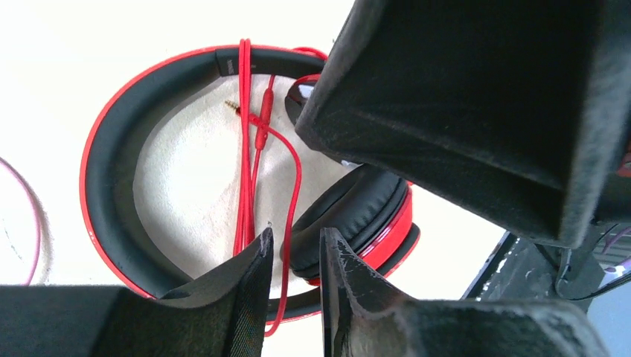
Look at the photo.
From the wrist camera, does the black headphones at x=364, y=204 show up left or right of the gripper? Right.
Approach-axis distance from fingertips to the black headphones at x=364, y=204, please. 1.8 cm.
